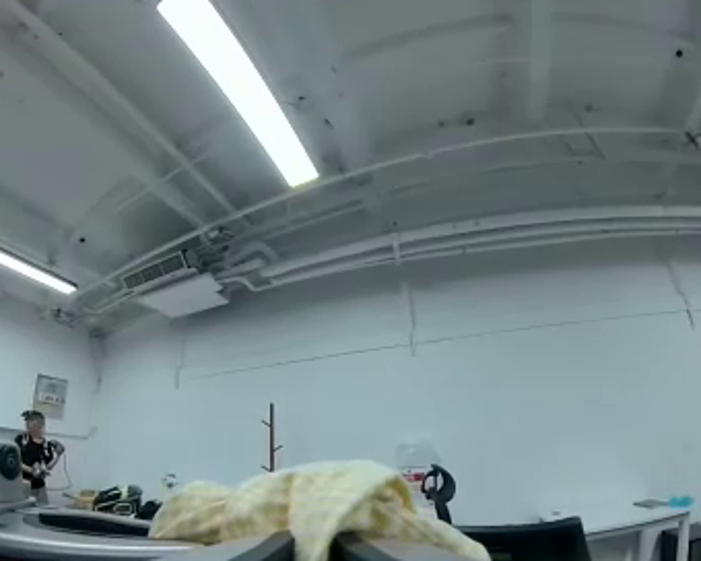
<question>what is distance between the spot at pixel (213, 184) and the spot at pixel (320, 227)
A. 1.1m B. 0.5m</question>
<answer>A</answer>
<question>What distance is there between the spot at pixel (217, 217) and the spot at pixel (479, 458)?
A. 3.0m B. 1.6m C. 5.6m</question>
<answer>A</answer>
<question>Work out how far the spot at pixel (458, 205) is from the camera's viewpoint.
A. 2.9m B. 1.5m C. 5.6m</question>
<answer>A</answer>
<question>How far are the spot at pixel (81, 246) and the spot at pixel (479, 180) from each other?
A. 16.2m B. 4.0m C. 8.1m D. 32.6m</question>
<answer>B</answer>
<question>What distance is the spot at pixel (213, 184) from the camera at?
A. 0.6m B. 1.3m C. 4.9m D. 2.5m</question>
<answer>D</answer>
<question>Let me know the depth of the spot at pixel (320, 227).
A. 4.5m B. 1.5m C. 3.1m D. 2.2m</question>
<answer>C</answer>
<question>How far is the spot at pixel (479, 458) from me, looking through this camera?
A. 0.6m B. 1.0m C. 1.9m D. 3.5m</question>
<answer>C</answer>
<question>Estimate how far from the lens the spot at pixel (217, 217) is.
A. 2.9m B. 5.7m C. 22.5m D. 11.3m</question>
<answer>A</answer>
